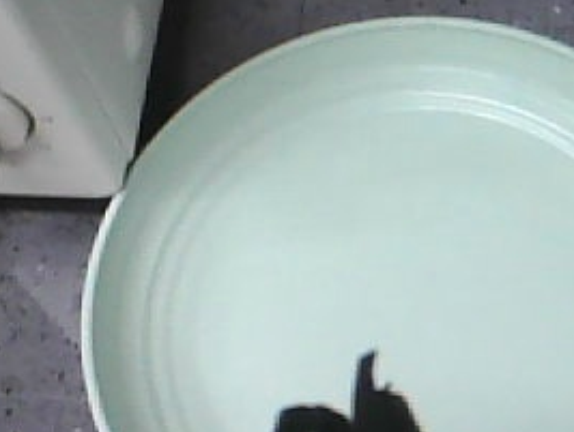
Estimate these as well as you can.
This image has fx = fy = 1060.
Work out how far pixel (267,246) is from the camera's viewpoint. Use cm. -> Approximately 34.1 centimetres.
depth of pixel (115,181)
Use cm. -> Approximately 32.2 centimetres.
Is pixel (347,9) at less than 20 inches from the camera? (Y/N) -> Y.
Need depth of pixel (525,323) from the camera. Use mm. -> Approximately 322 millimetres.
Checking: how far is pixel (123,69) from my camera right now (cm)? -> Approximately 31.7 centimetres.
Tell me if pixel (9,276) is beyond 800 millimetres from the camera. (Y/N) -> N.
